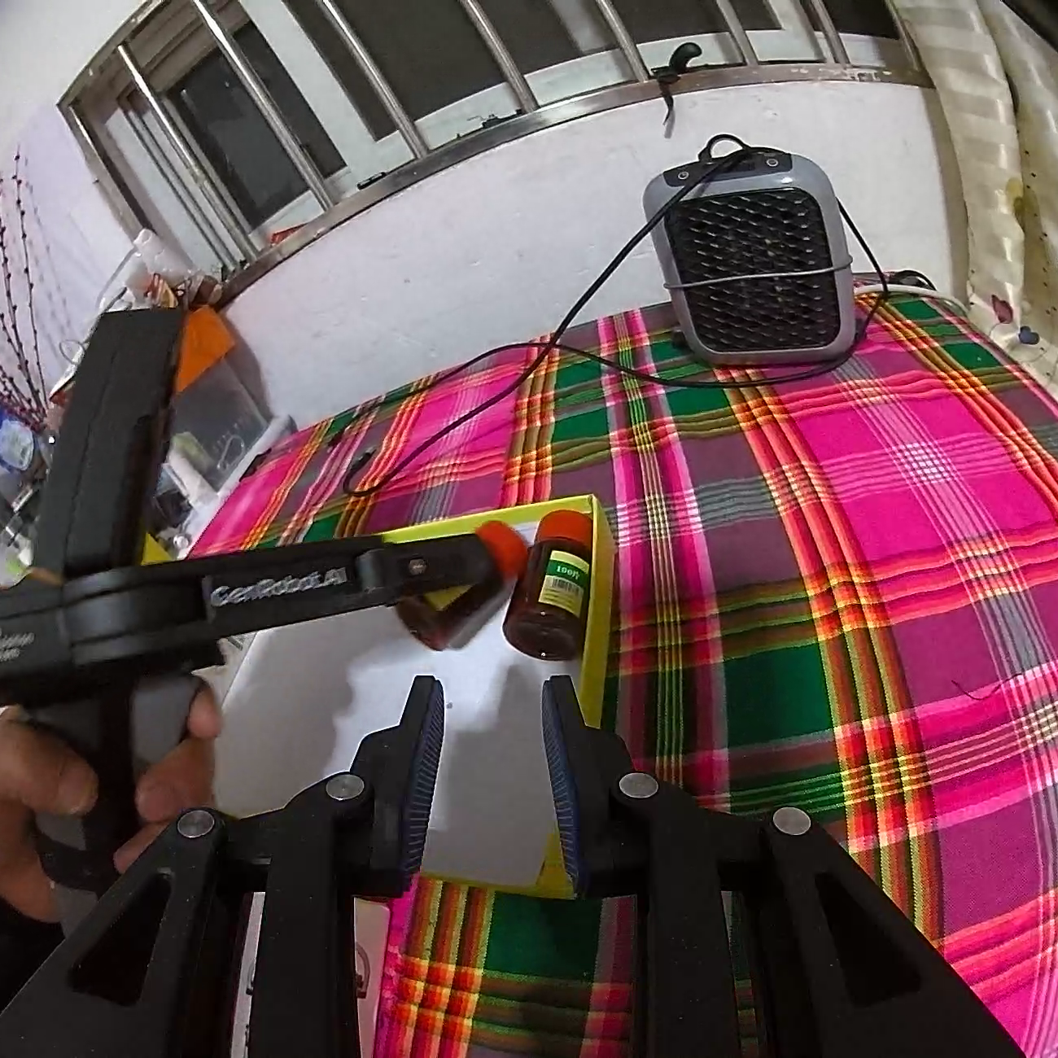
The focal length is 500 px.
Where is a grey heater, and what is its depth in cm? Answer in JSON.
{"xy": [752, 251], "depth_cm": 21.5}
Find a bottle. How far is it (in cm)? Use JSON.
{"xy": [544, 626], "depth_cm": 17.8}
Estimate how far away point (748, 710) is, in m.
0.148
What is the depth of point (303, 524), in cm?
38.3
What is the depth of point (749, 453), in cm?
22.8
